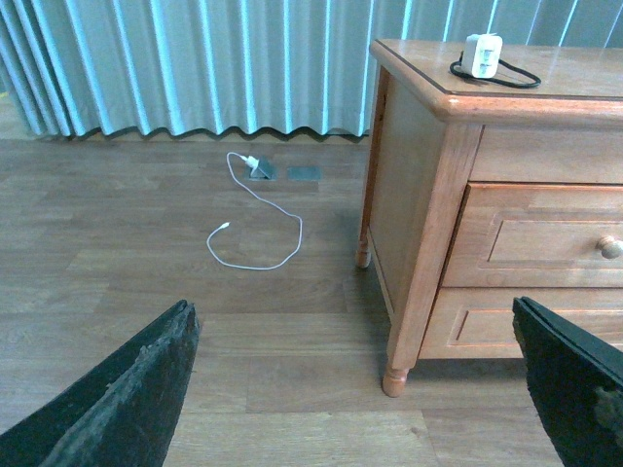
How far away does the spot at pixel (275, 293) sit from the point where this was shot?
About 896 millimeters.

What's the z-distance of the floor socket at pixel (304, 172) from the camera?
About 1474 millimeters.

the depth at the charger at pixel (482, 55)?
About 381 millimeters.

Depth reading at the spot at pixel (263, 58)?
About 1588 millimeters.

